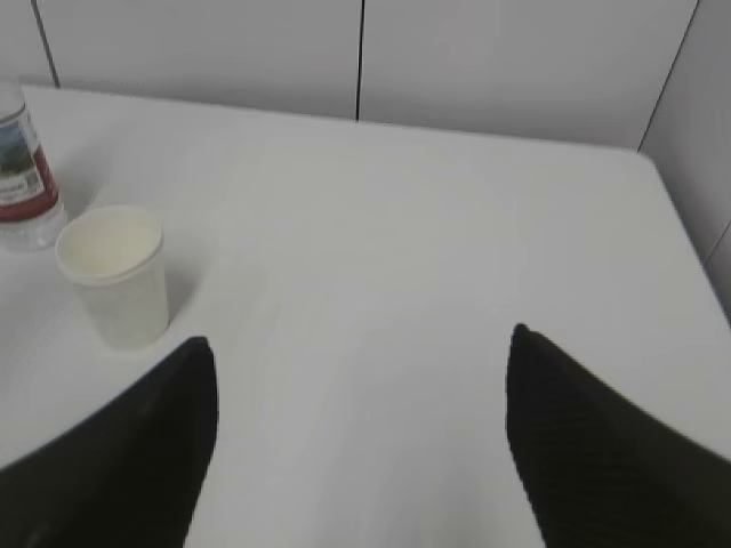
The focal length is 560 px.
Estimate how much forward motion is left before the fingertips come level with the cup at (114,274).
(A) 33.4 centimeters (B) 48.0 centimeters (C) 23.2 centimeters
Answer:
(C)
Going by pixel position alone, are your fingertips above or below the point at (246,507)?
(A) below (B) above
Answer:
(B)
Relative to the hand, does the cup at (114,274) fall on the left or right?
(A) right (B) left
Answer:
(B)
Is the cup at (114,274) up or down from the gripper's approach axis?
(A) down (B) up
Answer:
(A)
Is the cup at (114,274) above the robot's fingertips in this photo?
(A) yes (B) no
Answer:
(A)
